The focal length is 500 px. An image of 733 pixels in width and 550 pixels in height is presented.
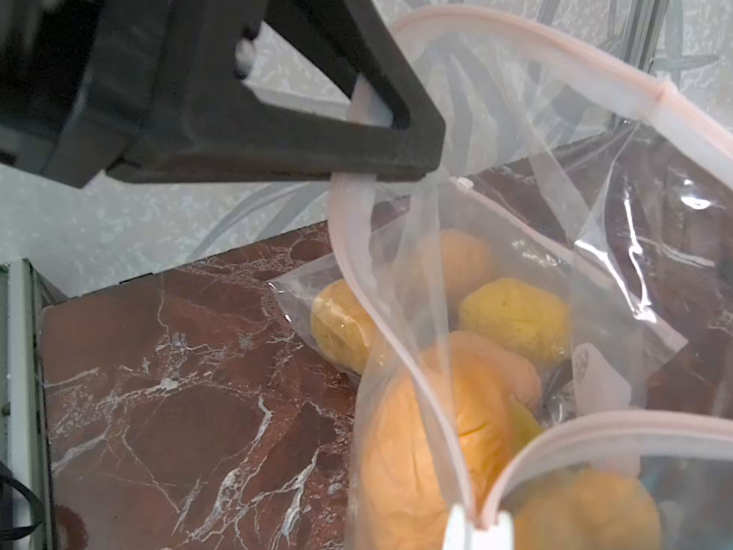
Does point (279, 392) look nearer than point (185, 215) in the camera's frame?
Yes

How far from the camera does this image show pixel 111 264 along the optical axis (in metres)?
0.555

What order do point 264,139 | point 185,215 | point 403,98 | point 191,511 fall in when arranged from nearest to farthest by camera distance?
point 264,139 → point 403,98 → point 191,511 → point 185,215

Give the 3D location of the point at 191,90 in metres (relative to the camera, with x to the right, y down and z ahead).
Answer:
(-0.028, -0.028, 0.096)

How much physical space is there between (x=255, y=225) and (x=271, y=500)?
13.26 inches

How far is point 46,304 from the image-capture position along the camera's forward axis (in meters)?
0.523

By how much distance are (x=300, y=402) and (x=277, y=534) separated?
0.294ft

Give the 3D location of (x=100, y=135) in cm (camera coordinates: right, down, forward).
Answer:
(-4.3, -2.1, 9.7)

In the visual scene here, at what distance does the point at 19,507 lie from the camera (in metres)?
0.329

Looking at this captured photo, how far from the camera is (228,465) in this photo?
332 mm

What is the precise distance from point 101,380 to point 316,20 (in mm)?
346

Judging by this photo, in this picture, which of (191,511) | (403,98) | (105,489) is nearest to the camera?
(403,98)

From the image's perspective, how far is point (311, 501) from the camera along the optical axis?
305mm

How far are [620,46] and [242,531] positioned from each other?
0.692 m

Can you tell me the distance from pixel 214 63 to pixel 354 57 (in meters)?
0.046

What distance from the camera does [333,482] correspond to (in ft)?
1.026

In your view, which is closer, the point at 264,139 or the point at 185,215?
the point at 264,139

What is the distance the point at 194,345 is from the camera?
418 mm

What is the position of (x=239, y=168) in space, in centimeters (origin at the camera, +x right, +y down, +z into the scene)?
(-2.4, -1.9, 10.9)

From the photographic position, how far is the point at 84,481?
1.109 feet

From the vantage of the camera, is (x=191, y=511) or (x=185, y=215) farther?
(x=185, y=215)

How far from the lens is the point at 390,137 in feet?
0.450

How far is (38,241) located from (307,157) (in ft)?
1.598
